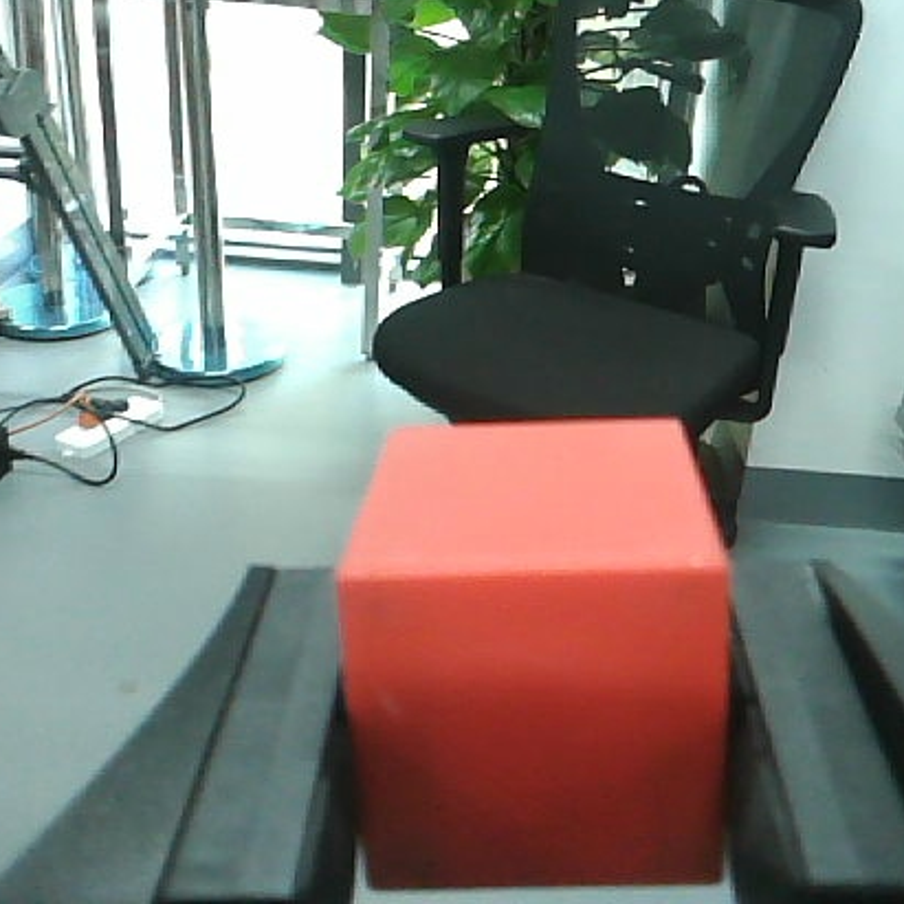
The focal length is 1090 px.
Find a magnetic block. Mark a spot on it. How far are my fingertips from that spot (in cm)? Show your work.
Where the fingertips would meet: pixel (530, 609), depth ≈ 12.0 cm
Magnetic block: pixel (535, 568), depth ≈ 8.3 cm
Ahead = object depth - fingertip depth = 8.3 - 12.0 = -3.7 cm
Right of the fingertips ≈ 0.0 cm
Down from the fingertips ≈ -1.2 cm
Distance = √(ahead² + right² + down²) = √((-3.7)² + 0.0² + (-1.2)²) = 3.9 cm
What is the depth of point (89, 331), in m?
2.572
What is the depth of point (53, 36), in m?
2.477
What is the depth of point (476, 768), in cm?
8.9
